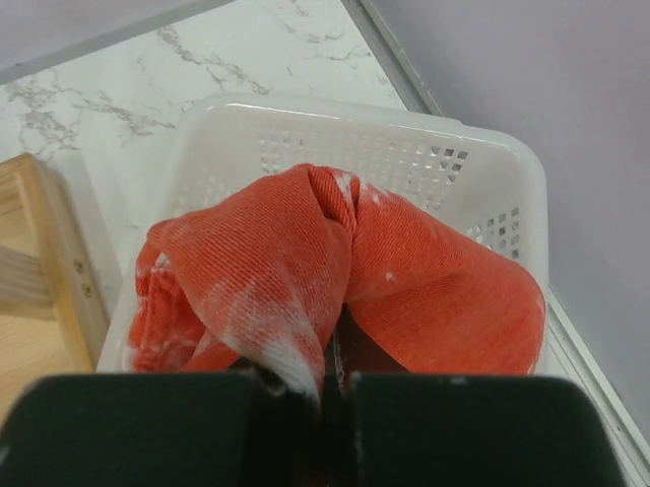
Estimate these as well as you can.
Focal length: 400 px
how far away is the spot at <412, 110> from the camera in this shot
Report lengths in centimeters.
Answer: 43.6 cm.
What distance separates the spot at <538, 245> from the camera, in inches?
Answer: 10.2 in.
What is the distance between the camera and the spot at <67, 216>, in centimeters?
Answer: 35.4 cm.
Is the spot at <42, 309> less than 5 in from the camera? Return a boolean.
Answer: False
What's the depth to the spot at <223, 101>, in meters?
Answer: 0.288 m.
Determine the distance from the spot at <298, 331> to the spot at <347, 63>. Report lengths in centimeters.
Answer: 41.0 cm.
